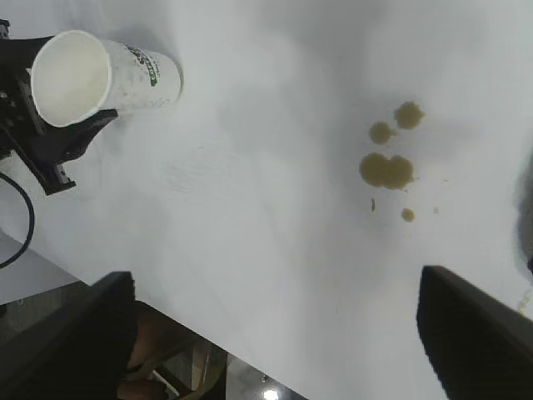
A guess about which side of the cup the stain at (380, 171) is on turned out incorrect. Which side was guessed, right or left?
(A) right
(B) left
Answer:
(B)
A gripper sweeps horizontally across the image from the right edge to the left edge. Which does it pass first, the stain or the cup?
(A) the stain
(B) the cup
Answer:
(A)
